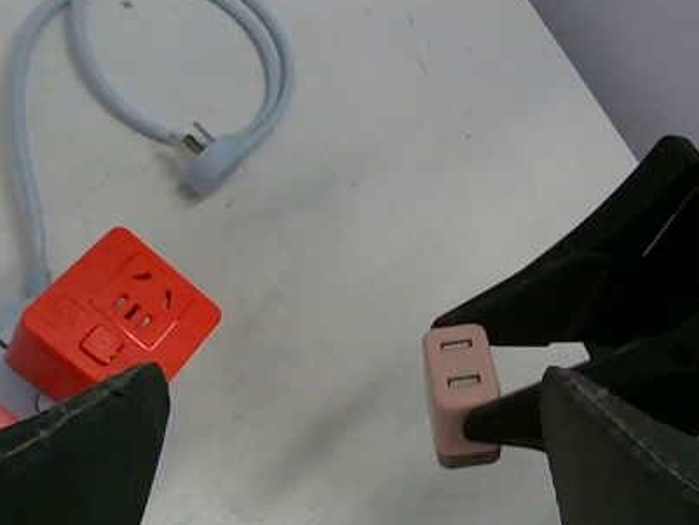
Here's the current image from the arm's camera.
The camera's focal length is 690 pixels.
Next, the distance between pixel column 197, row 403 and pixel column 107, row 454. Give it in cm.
The estimated distance from pixel column 107, row 454 to pixel column 197, row 403 is 25.4 centimeters.
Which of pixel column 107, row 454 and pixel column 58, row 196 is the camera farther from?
Depth comparison of pixel column 107, row 454 and pixel column 58, row 196: the farther is pixel column 58, row 196.
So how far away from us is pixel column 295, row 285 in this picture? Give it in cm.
In this image, the depth of pixel column 295, row 285 is roughly 42.6 centimeters.
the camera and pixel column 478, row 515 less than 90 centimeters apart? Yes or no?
Yes
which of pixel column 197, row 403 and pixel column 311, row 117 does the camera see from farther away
Between pixel column 197, row 403 and pixel column 311, row 117, the more distant from the lens is pixel column 311, row 117.
